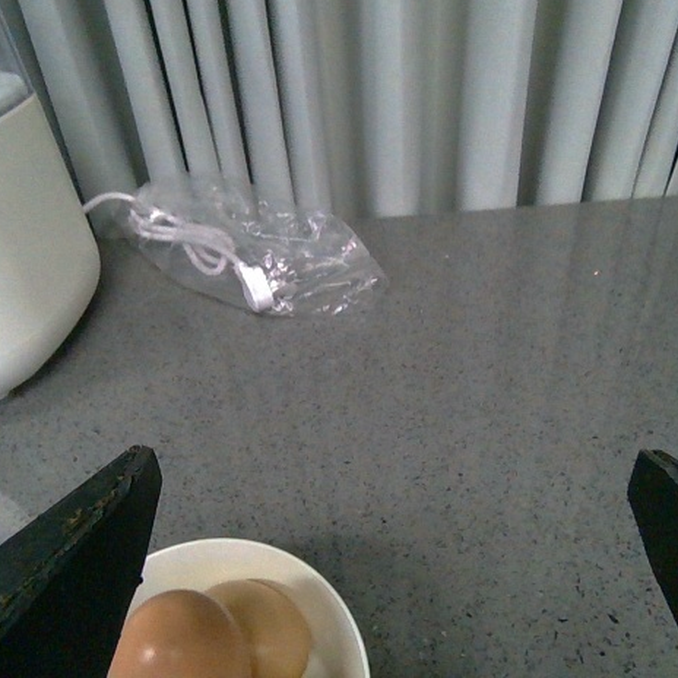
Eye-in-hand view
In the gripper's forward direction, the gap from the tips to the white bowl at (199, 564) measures 78 millimetres.
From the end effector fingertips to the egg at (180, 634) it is 108 millimetres.
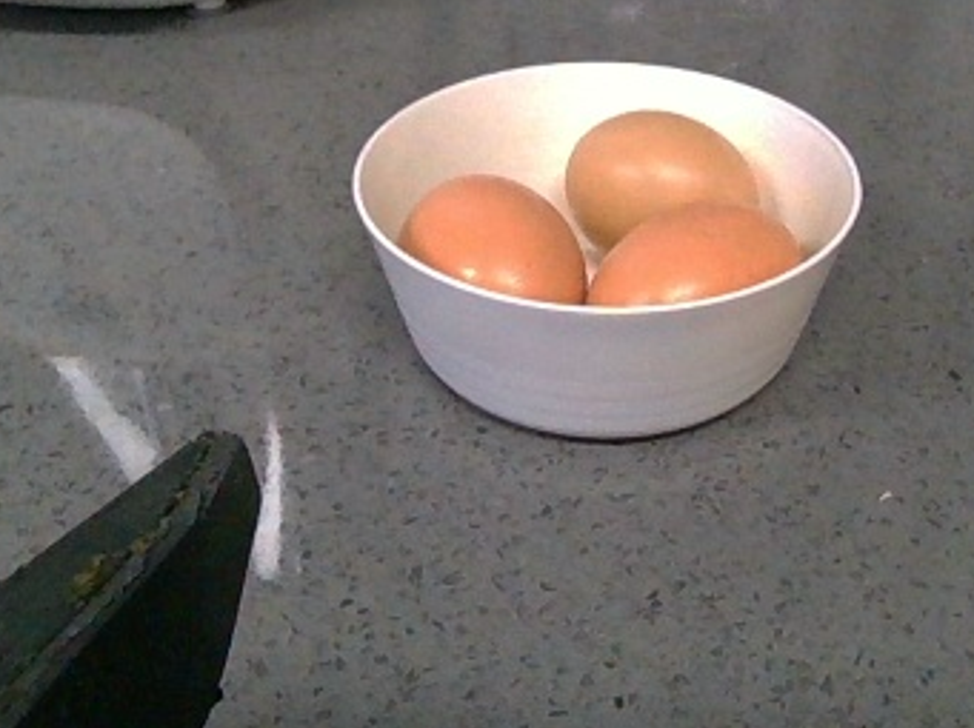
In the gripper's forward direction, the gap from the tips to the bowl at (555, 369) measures 112 millimetres.
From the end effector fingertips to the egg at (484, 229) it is 160 millimetres.
